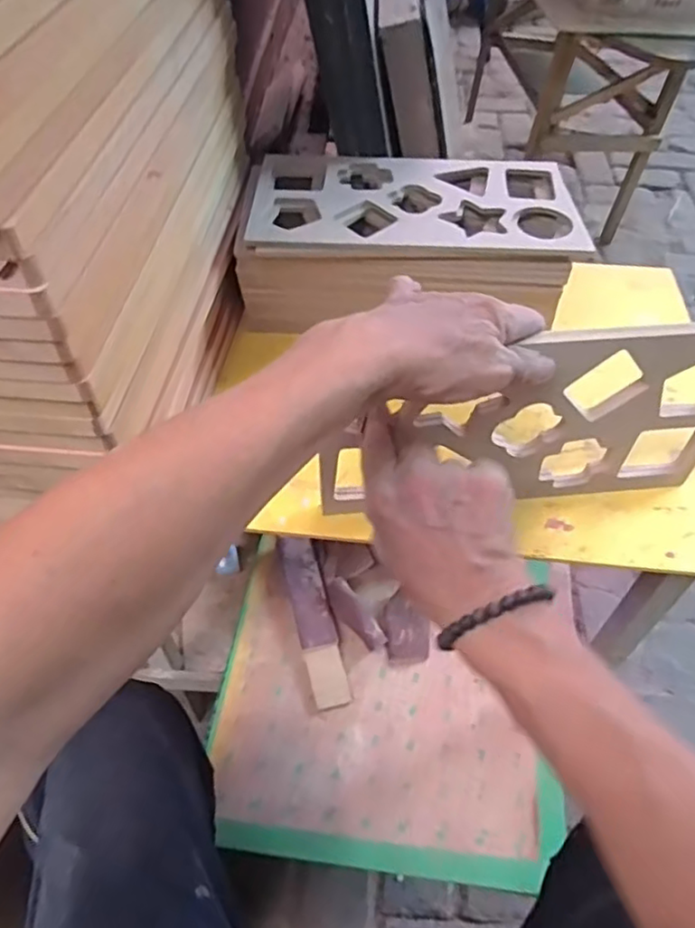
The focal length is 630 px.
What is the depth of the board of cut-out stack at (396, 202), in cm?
59.9
